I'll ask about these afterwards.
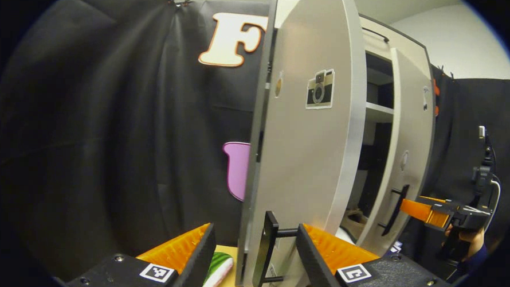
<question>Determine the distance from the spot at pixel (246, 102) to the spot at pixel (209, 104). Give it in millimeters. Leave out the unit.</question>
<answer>140</answer>
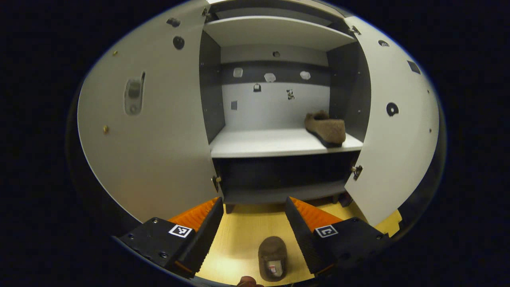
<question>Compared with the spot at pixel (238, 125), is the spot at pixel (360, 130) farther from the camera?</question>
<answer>no</answer>
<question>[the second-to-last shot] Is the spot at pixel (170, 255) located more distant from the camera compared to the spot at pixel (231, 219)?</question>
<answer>no</answer>
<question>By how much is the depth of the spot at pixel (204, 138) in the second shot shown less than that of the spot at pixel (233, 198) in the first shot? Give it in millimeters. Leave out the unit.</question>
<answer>326</answer>
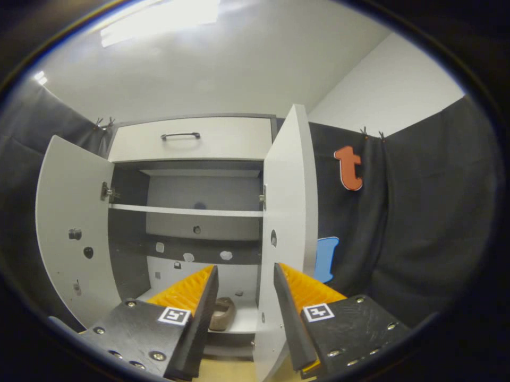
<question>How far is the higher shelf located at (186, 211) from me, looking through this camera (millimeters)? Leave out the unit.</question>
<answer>409</answer>
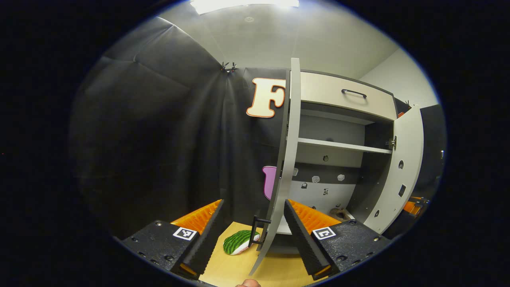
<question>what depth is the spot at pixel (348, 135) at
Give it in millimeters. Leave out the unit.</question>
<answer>696</answer>
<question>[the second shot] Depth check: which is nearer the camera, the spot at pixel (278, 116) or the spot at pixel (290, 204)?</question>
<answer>spot at pixel (290, 204)</answer>
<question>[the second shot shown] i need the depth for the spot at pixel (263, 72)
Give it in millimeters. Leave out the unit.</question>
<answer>495</answer>
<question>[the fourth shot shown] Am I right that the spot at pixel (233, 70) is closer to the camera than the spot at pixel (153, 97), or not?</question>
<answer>no</answer>
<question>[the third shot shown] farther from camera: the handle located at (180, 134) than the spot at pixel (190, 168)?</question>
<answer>no</answer>
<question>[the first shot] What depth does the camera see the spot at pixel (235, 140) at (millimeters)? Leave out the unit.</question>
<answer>667</answer>
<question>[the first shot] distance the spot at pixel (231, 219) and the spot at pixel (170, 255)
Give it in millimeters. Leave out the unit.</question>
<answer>692</answer>
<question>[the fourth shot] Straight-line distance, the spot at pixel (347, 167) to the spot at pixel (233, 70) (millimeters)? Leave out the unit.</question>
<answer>1180</answer>
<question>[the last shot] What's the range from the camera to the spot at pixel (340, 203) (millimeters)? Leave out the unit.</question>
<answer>717</answer>
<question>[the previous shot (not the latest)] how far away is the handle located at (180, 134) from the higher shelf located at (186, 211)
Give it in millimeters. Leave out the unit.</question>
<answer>242</answer>
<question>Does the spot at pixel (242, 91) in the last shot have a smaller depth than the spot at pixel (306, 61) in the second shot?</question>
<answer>no</answer>
